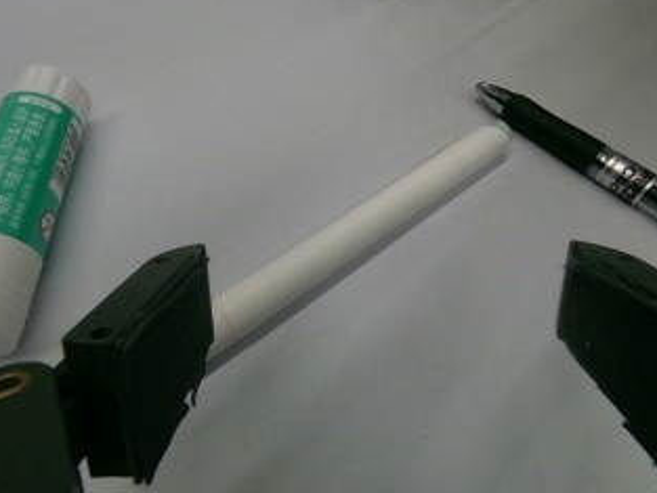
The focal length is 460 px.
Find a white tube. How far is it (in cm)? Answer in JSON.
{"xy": [276, 286], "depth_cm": 12.7}
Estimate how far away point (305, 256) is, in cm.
13.2
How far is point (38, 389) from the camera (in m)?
0.060
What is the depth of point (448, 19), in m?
0.221
